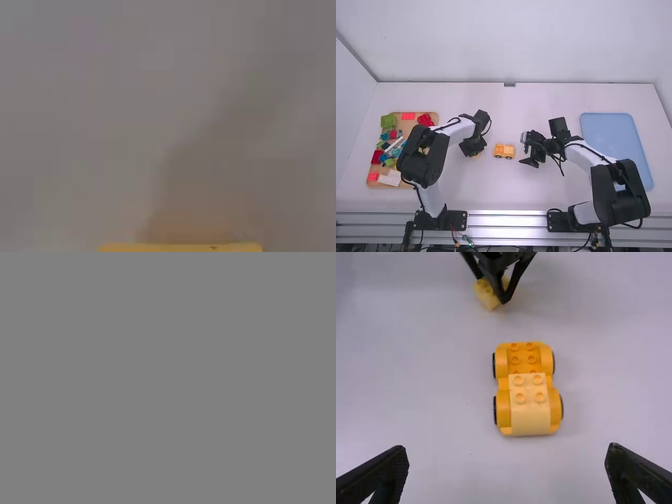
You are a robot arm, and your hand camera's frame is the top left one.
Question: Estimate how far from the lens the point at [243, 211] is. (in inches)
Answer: From the viewpoint of this photo, the point at [243, 211] is 3.8 inches away.

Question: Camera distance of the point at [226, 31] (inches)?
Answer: The distance between the lens and the point at [226, 31] is 3.4 inches.

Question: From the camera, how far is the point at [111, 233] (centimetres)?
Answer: Measured from the camera, the point at [111, 233] is 10.2 centimetres away.

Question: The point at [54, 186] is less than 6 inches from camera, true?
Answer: Yes.

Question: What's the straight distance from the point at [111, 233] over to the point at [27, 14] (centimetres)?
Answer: A straight line from the point at [111, 233] to the point at [27, 14] would be 5.2 centimetres long.

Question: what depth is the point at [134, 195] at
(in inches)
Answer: The point at [134, 195] has a depth from the camera of 3.9 inches.

